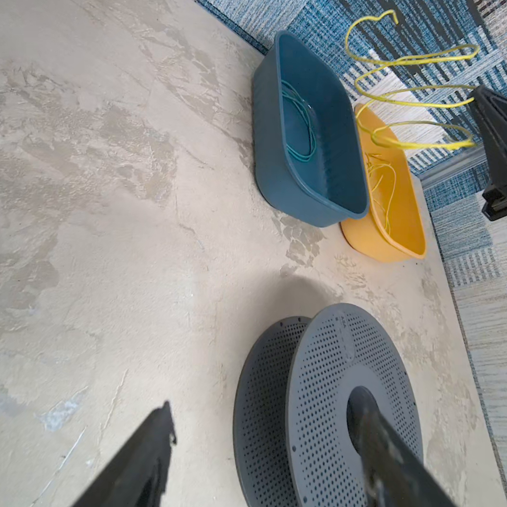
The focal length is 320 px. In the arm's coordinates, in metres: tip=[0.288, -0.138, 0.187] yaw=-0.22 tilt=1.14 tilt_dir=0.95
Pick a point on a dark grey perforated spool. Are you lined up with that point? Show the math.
Dark grey perforated spool: pixel (348, 354)
Spot straight below the gripper: (85, 440)
Gap right in the picture ~ 0.192 m
Gap up in the picture ~ 0.064 m
Picture right, in the arm's axes = (cos(yaw), sin(yaw)) = (cos(-0.22), sin(-0.22)) = (0.976, -0.218)
Picture up, in the arm's axes = (-sin(yaw), cos(yaw)) = (0.218, 0.976)
Move = gap right * picture right + gap up * picture up = 0.192 * (0.976, -0.218) + 0.064 * (0.218, 0.976) = (0.201, 0.021) m
New position = tip + move = (0.288, -0.138) + (0.201, 0.021) = (0.489, -0.117) m
Length of the move = sqrt(0.201**2 + 0.021**2) = 0.202 m
Lined up (within 0.02 m)? 0.202 >= 0.02, so no
